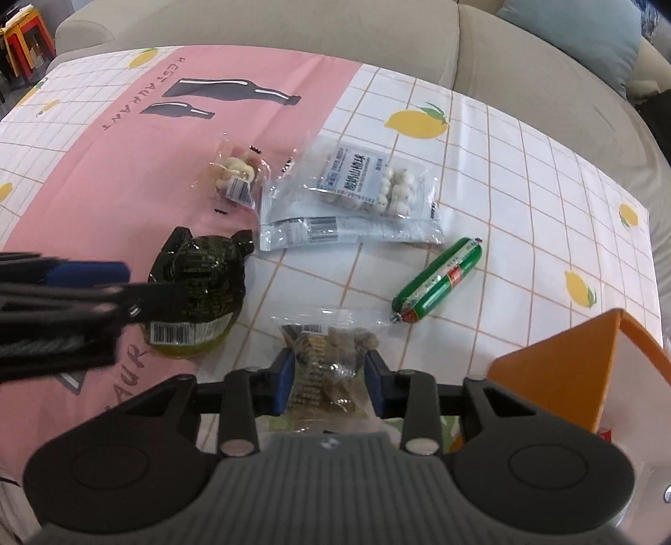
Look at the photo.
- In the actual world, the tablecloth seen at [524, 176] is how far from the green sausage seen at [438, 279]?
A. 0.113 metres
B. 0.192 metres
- B.
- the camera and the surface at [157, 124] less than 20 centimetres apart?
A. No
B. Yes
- A.
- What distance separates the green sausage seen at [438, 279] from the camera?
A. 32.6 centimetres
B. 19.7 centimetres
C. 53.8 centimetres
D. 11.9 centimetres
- B.
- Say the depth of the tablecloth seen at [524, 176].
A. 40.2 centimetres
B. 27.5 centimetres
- B.
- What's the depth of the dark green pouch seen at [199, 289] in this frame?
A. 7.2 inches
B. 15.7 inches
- A.
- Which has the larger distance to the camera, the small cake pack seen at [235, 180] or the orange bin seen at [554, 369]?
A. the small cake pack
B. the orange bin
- A.
